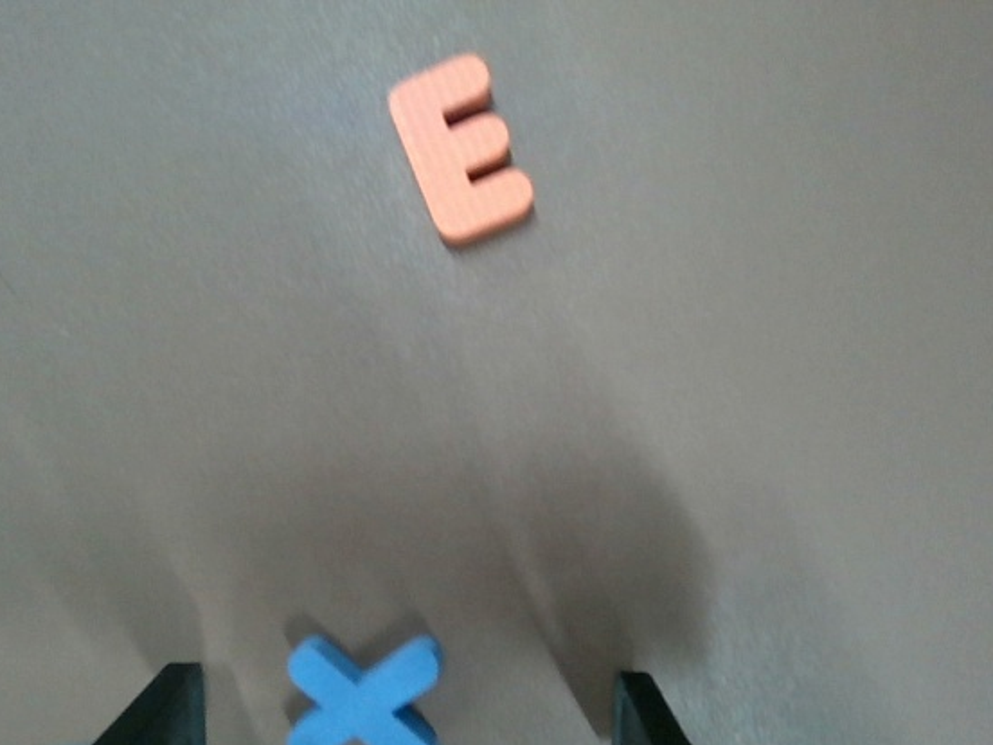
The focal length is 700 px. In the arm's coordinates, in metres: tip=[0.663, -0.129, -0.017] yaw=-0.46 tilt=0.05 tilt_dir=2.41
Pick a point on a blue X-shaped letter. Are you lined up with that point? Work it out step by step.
Blue X-shaped letter: pixel (366, 706)
Going straight down, the gripper lands at: (409, 703)
Error right in the picture ≈ -0.006 m
Error up in the picture ≈ 0.008 m
Picture right, in the arm's axes = (cos(yaw), sin(yaw)) = (cos(-0.46), sin(-0.46)) = (0.896, -0.444)
Picture up, in the arm's axes = (-sin(yaw), cos(yaw)) = (0.444, 0.896)
Move = error right × picture right + error up × picture up = -0.006 × (0.896, -0.444) + 0.008 × (0.444, 0.896) = (-0.002, 0.010) m
Target = tip + move = (0.663, -0.129) + (-0.002, 0.010) = (0.661, -0.119) m
Distance to move = √((-0.002)² + 0.010²) = 0.010 m
Lined up (within 0.02 m)? 0.010 < 0.02, so yes
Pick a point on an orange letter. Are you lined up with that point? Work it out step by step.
Orange letter: pixel (450, 90)
Going straight down, the gripper lands at: (409, 703)
Error right in the picture ≈ 0.013 m
Error up in the picture ≈ 0.131 m
Picture right, in the arm's axes = (cos(yaw), sin(yaw)) = (cos(-0.46), sin(-0.46)) = (0.896, -0.444)
Picture up, in the arm's axes = (-sin(yaw), cos(yaw)) = (0.444, 0.896)
Move = error right × picture right + error up × picture up = 0.013 × (0.896, -0.444) + 0.131 × (0.444, 0.896) = (0.070, 0.112) m
Target = tip + move = (0.663, -0.129) + (0.070, 0.112) = (0.733, -0.017) m
Distance to move = √(0.070² + 0.112²) = 0.132 m
Lined up (within 0.02 m)? 0.132 ≥ 0.02, so no
